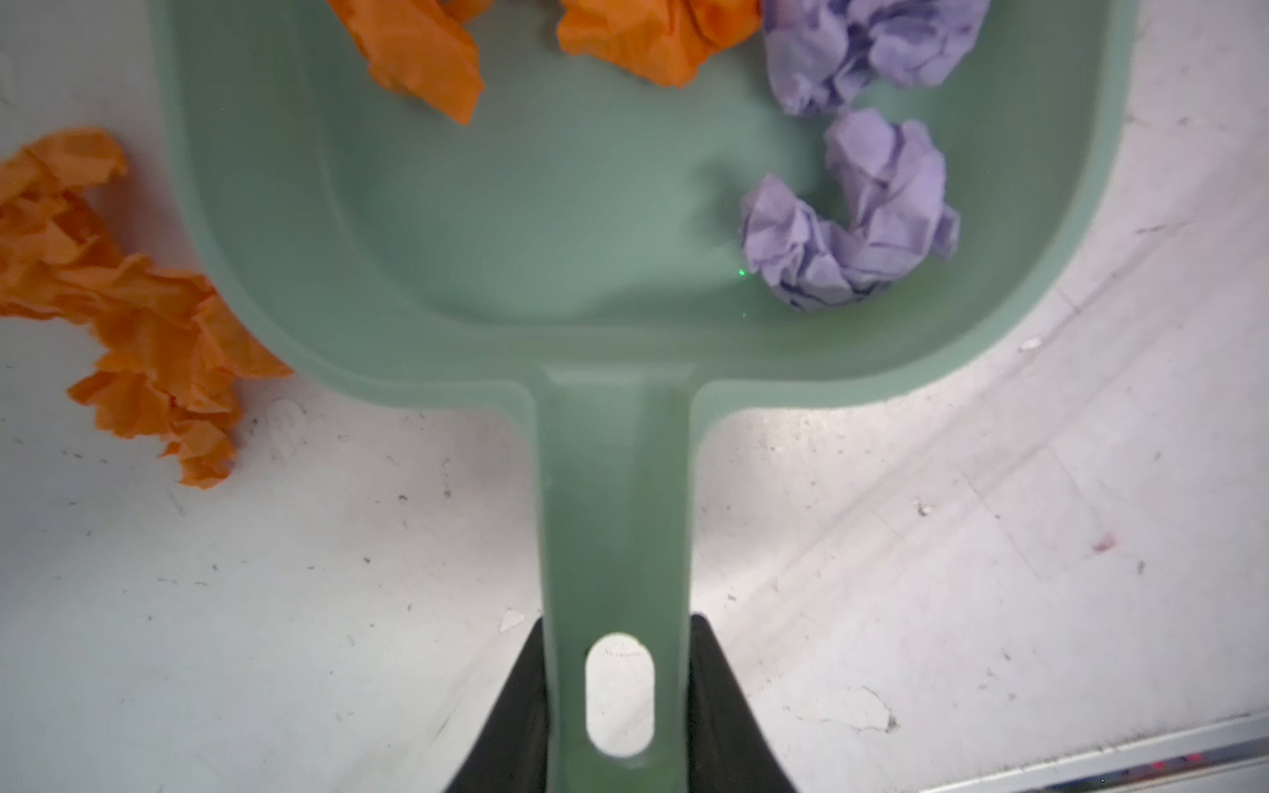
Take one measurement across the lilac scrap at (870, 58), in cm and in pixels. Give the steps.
True span ≈ 3.1 cm
Edge pixels: (767, 58), (961, 58)
Apparent span = 961 − 767 = 194 px
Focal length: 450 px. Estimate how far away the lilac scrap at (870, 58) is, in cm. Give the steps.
Distance = focal length × true span / apparent span = 450 × 3.1 / 194 = 7.2 cm
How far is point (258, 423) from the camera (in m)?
0.12
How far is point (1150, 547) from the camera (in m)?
0.11
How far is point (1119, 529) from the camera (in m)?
0.11
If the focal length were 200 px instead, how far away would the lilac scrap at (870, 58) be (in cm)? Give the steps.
Distance = focal length × true span / apparent span = 200 × 3.1 / 194 = 3.2 cm
